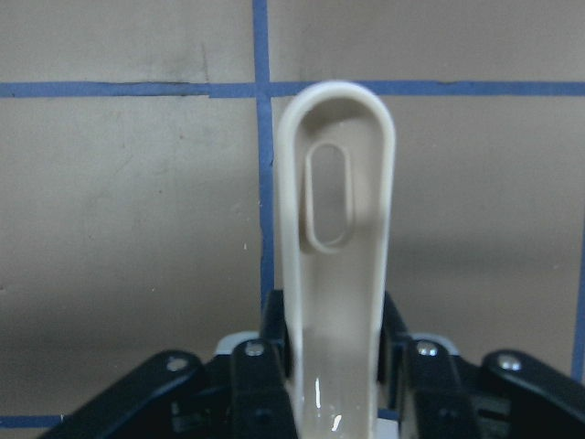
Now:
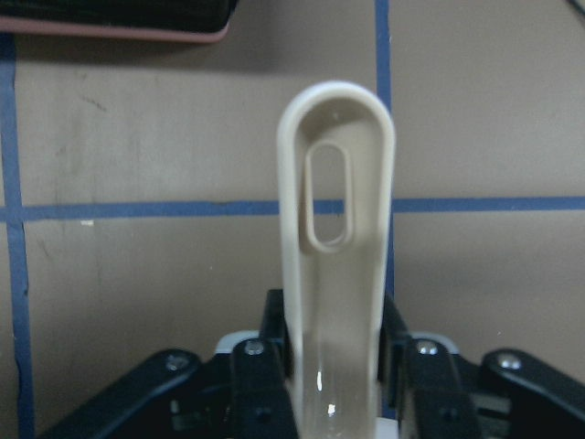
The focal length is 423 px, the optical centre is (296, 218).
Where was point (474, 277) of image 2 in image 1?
out of view
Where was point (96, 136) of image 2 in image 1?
[336, 16]
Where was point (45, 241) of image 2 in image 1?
hidden
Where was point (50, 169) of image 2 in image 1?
[295, 48]
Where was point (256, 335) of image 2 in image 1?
on the gripper
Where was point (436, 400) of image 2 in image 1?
on the gripper
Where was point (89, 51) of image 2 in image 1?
out of view
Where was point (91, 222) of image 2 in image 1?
hidden
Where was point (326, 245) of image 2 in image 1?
moved
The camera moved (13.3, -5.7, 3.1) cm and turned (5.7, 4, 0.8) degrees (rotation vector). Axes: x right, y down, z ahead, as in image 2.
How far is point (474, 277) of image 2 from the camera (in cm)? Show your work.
In image 1: out of view, so can't triangulate
Depth by eye ≈ 29.2 cm
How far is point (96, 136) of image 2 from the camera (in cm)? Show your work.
In image 1: (336, 16)
Lens distortion: small
Corrected for the turn = (336, 16) rotated by (-5.7, -4, -0.8) degrees = (303, 66)
Shift in x = 303 - 96 = 207 px
Pixels from centre = 303 - 296 = 7 px
Depth = (focal length * move right - pixels from centre * move ahead) / shift = (423 * 13.3 - 7 * 3.1) / 207 = (5625.9 - 21.7) / 207 = 5604.2 / 207 = 27.1 cm
